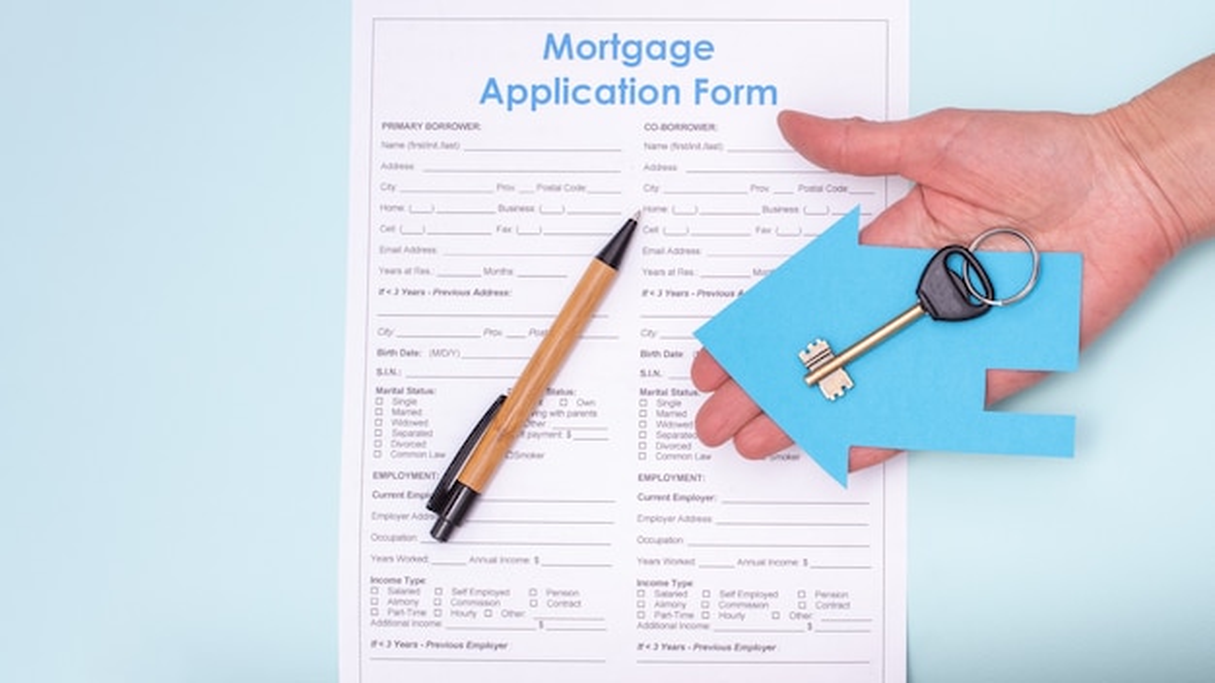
Next, the distance between the key located at (x=930, y=301) and the pen clip located at (x=460, y=460). Tell me briefly.
I'd say 0.183 meters.
How far should the jaws open to grab the pen barrel? Tell me briefly.
About 0.011 meters, judging by the image.
With the gripper opened to 0.01 meters, will the metal key ring fit between the fingers?
no
